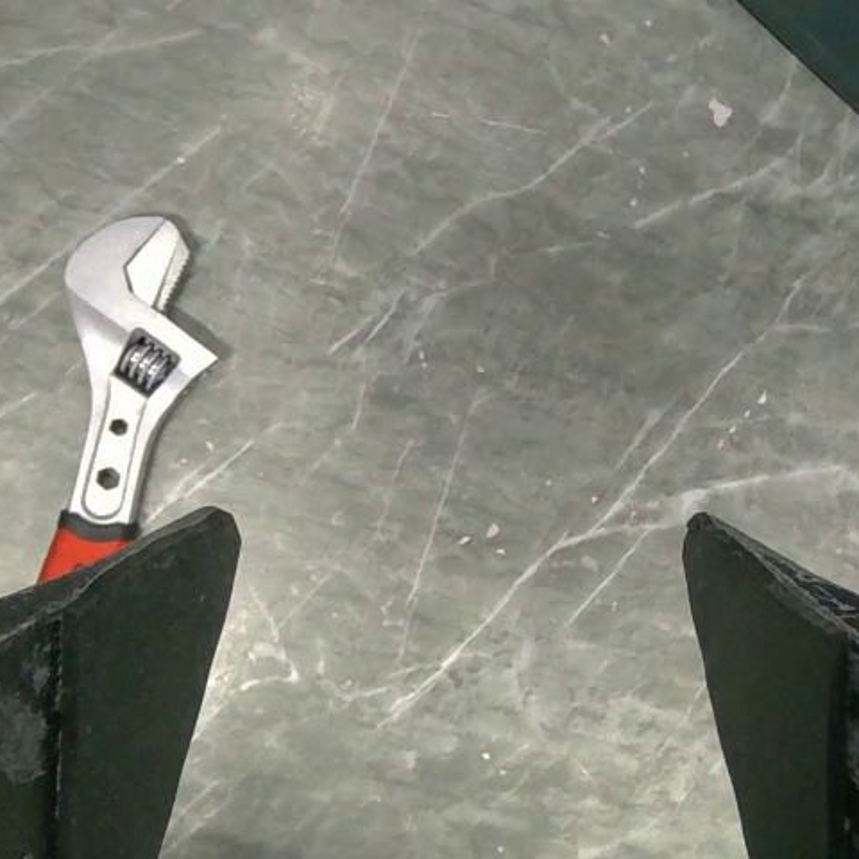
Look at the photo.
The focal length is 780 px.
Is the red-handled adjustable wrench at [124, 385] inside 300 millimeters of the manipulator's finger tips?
Yes.

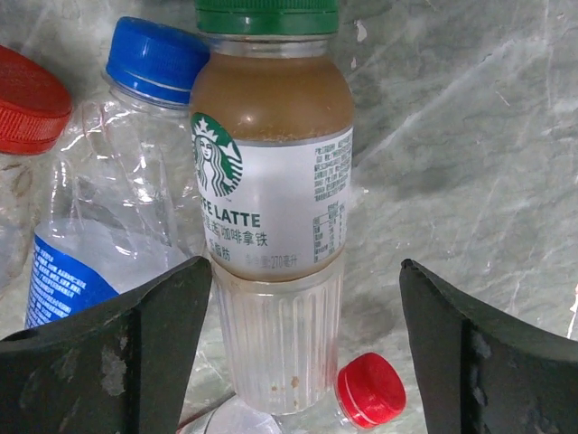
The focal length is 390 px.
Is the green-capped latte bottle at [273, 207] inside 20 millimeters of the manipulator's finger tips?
No.

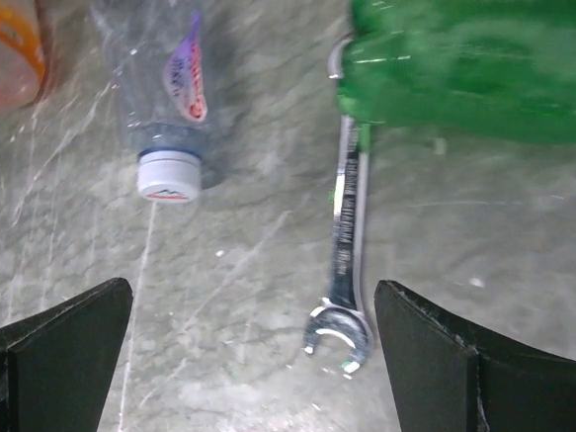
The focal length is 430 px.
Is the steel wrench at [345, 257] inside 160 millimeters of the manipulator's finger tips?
Yes.

